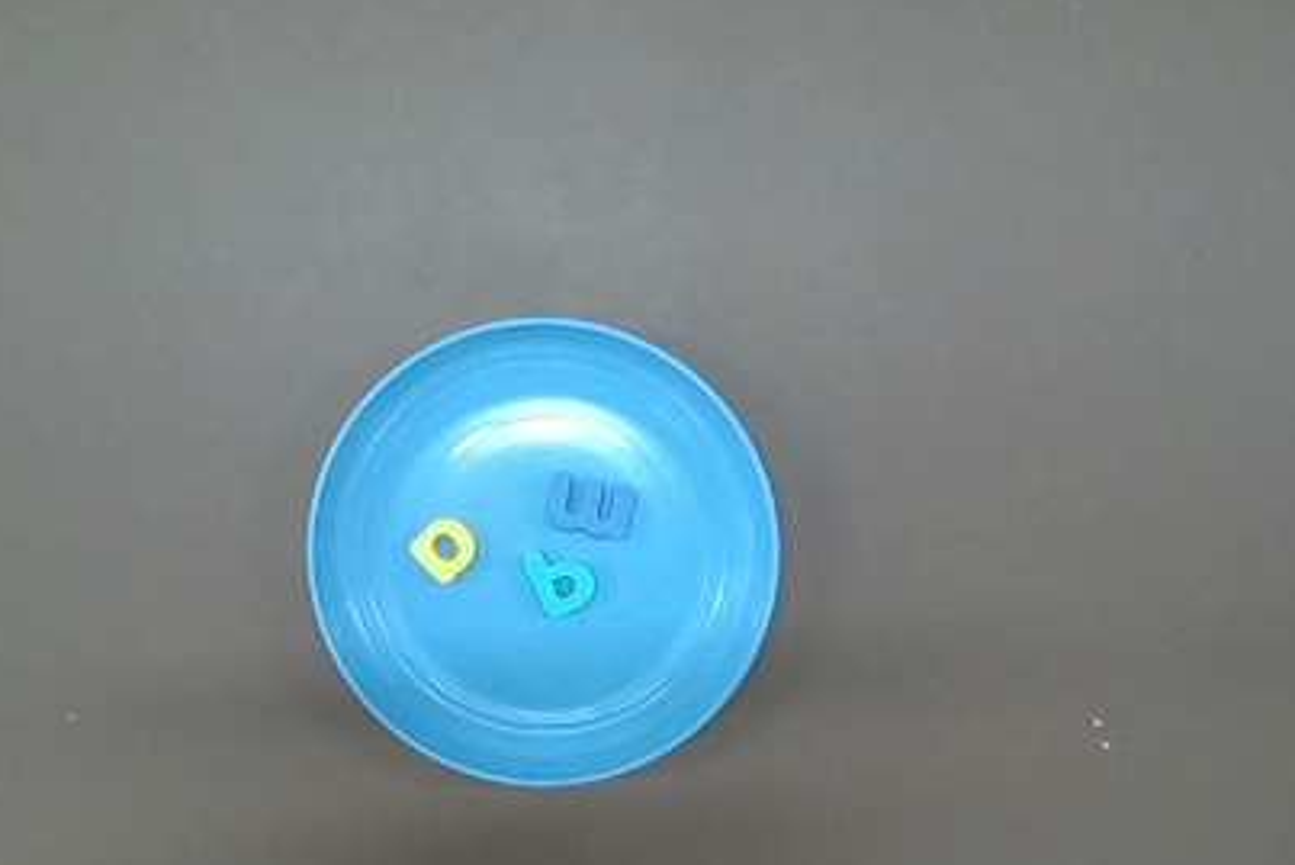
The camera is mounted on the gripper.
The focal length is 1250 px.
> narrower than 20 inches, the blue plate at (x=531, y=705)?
yes
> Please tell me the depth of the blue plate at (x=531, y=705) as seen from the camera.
approx. 0.549 meters
